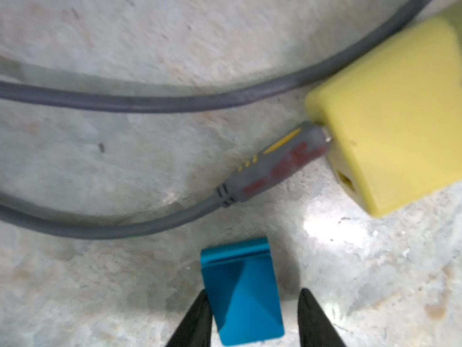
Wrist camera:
(1) What is the current distance between the fingertips and the yellow plug at pixel column 415, row 111, in centimeters? Return JSON.
Solution: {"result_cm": 8.8}
